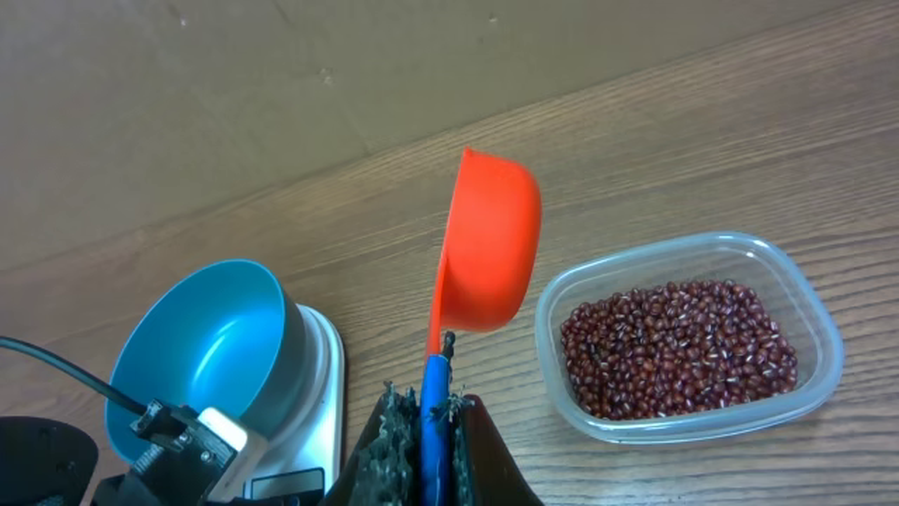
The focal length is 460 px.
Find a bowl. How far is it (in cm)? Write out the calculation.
Pixel: (717, 255)
Opposite edges: (667, 240), (708, 437)
Apparent span = √((708 − 667)² + (437 − 240)²) = 201 px
Real span ≈ 12.2 cm
Distance from the camera = focal length × real span / apparent span = 460 × 12.2 / 201 = 27.9 cm
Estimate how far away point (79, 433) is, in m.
0.21
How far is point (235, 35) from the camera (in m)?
0.46
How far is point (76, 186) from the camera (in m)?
0.61
